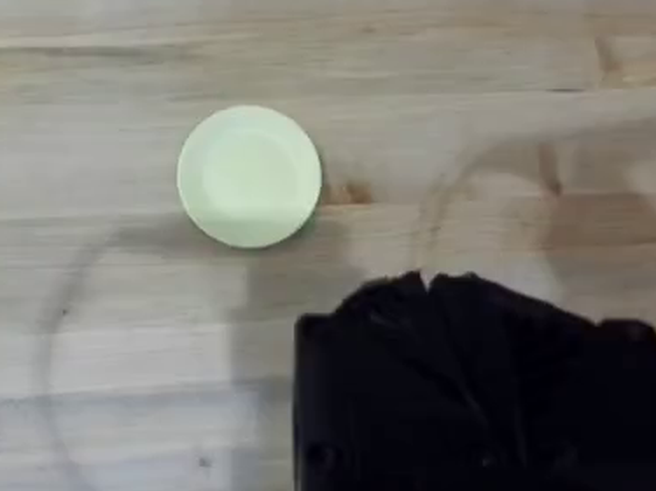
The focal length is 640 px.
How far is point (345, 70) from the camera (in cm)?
53.0
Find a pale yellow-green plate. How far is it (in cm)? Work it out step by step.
Pixel: (249, 166)
Opposite edges: (177, 176), (321, 176)
Size in the image = 321 - 177 = 144 px
Physical size: about 11.5 cm
Depth = focal length * physical size / size in the image = 640 * 11.5 / 144 = 51.1 cm
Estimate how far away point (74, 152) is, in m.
0.506
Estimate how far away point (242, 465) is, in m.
0.506
